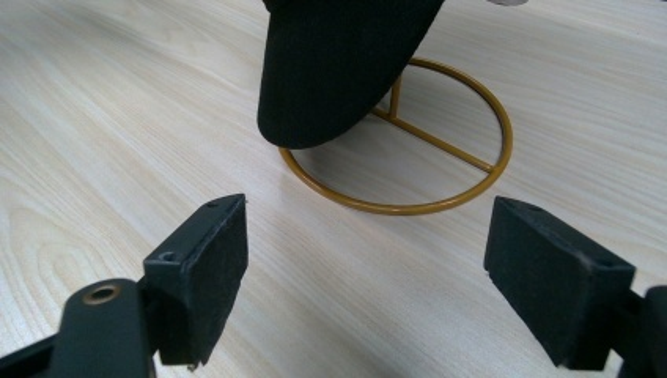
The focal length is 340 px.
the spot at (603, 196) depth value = 19.9 cm
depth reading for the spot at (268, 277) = 16.9 cm
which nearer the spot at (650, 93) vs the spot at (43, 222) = The spot at (43, 222)
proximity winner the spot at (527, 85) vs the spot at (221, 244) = The spot at (221, 244)
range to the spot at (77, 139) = 23.3 cm
